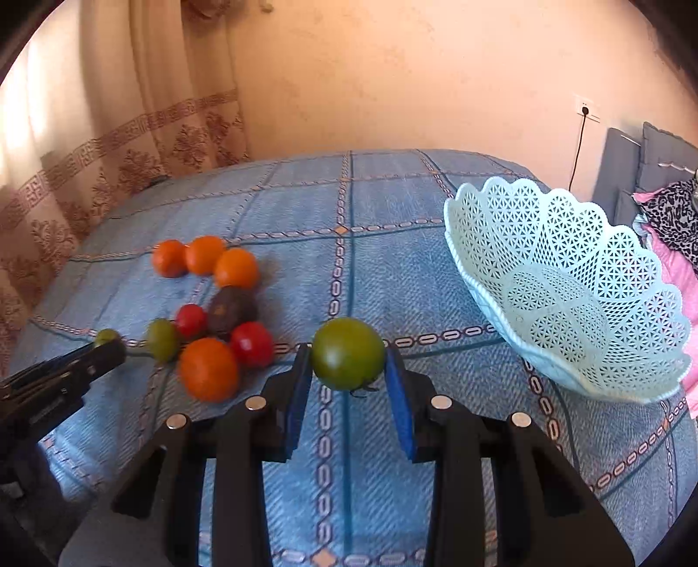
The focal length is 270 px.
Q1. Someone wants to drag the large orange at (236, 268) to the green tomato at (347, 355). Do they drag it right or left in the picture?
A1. right

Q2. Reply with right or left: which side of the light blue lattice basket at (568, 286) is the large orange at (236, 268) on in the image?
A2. left

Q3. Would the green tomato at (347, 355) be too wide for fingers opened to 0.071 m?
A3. no

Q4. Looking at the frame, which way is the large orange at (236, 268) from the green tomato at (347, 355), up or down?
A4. up

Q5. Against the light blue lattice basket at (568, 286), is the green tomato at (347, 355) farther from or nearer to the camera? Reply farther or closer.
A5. closer

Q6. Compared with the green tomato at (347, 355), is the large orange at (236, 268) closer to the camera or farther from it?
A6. farther

